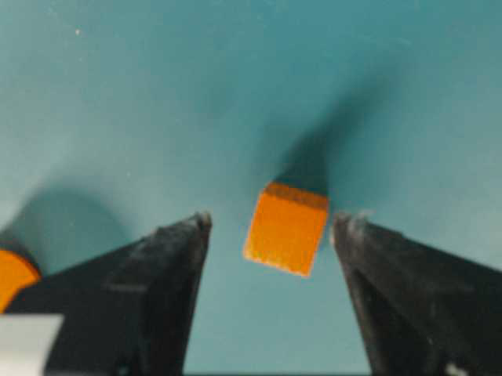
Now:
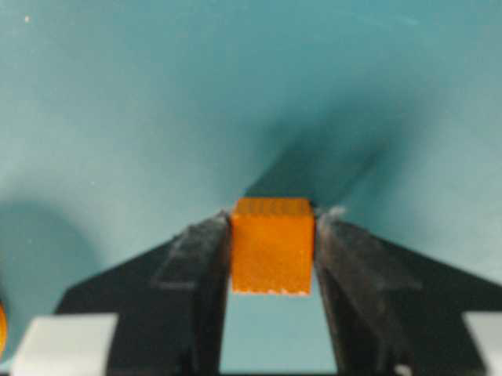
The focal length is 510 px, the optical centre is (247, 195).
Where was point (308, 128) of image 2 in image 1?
[315, 127]
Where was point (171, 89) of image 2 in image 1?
[200, 93]
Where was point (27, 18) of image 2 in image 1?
[77, 31]
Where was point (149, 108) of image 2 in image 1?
[180, 109]
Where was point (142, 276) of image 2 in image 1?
on the gripper
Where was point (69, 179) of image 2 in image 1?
[110, 169]
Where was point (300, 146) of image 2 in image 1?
[308, 142]
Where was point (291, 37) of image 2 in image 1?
[302, 50]
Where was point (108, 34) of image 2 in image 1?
[148, 46]
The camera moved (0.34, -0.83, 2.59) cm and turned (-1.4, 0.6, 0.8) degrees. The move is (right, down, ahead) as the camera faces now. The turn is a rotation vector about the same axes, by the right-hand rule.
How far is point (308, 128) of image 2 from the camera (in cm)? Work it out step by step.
Same point in image 1: (315, 127)
Lens distortion: small
With the camera's turn undone = (315, 127) rotated by (1.4, -0.6, -0.8) degrees = (309, 113)
Shift in y = 113 - 128 = -15 px
Pixels from centre = 113 - 195 = -82 px
Depth = (focal length × move down - pixels from centre × move ahead) / shift = (510 × (-0.83) - (-82) × 2.59) / (-15) = (-423.3 - (-212.38)) / (-15) = -210.92 / (-15) = 14.1 cm
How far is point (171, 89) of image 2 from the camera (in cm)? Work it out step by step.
Same point in image 1: (200, 93)
Lens distortion: small
With the camera's turn undone = (200, 93) rotated by (1.4, -0.6, -0.8) degrees = (193, 81)
Shift in x = 193 - 171 = 22 px
Pixels from centre = 193 - 247 = -54 px
Depth = (focal length × move right - pixels from centre × move ahead) / shift = (510 × 0.34 - (-54) × 2.59) / 22 = (173.4 - (-139.86)) / 22 = 313.26 / 22 = 14.2 cm
